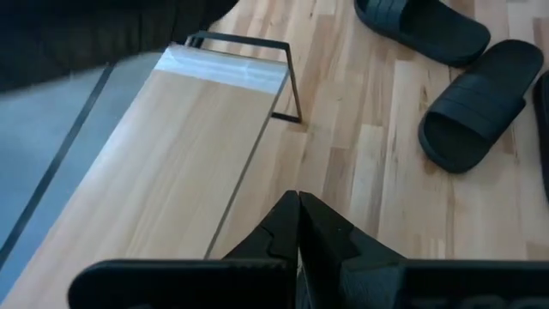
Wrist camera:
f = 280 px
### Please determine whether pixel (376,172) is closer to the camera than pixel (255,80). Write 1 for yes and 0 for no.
0

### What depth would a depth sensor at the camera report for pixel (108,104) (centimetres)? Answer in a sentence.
Its depth is about 181.5cm.

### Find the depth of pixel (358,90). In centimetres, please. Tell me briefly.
49.6cm or so.

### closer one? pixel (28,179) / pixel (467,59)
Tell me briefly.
Pixel (467,59), by the look of it.

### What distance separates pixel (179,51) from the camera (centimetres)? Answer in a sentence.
Its depth is about 40.8cm.

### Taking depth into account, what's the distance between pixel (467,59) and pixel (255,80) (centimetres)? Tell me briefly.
37.0cm or so.

